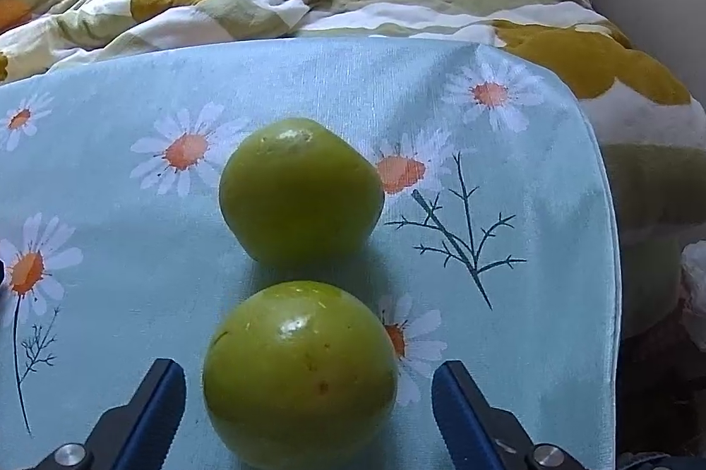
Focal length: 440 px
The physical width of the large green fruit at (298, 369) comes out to 1.9 inches.
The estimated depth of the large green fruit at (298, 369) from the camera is 3.7 inches.
